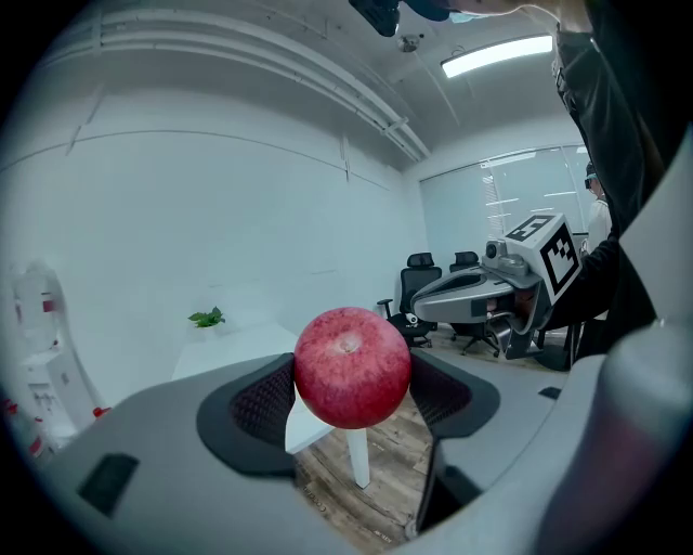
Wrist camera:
What's farther from the viewpoint: the spot at (358, 395) or the spot at (377, 194)? The spot at (377, 194).
Of the spot at (321, 270) and the spot at (404, 249), which has the smaller depth? The spot at (321, 270).
Check which of the spot at (272, 209) and the spot at (432, 390) is farther from the camera. The spot at (272, 209).
how far apart the spot at (321, 270) and the spot at (272, 209) About 63.2 cm.
